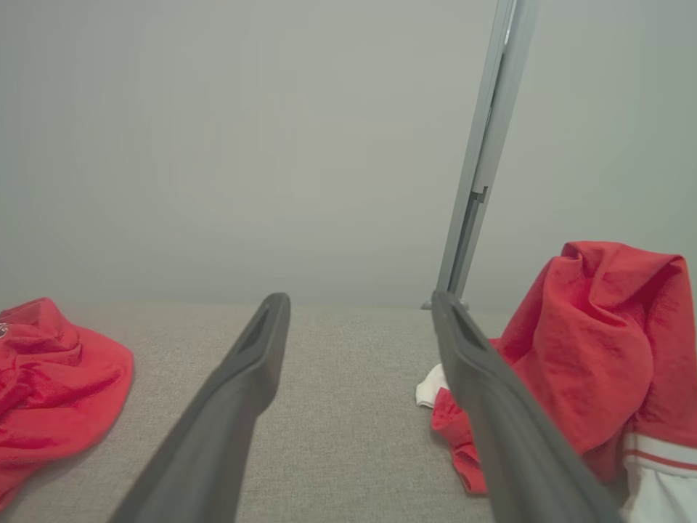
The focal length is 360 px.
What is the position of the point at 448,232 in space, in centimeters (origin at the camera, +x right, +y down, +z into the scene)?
(20.9, -6.2, 73.2)

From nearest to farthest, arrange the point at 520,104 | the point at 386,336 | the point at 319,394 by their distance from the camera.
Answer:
the point at 319,394 → the point at 386,336 → the point at 520,104

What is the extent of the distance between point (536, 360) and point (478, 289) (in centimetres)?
59.1

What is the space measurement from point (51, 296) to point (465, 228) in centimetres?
81.3

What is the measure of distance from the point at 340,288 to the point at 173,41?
500 millimetres

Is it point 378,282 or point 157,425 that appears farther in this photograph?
point 378,282

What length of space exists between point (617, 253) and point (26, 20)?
2.593 feet

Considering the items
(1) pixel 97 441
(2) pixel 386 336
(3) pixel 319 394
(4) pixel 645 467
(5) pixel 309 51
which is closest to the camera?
(4) pixel 645 467

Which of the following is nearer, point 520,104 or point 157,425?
point 157,425

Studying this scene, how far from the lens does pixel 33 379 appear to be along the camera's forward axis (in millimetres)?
250

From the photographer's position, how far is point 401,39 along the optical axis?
1.958 feet

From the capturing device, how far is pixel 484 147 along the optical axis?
2.257ft

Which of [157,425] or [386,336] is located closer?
[157,425]

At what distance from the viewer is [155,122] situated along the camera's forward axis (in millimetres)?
593

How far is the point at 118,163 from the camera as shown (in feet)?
1.99

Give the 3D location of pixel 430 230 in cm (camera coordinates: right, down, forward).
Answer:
(17.1, -6.4, 72.5)

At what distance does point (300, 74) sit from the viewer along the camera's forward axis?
597 millimetres

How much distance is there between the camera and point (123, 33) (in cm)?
54.4

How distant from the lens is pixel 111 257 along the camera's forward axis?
0.66 metres

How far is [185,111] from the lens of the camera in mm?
594

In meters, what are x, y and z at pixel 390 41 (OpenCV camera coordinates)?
(0.072, -0.366, 0.596)

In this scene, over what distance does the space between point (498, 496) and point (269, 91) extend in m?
0.65

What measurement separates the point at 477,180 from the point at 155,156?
0.59 meters
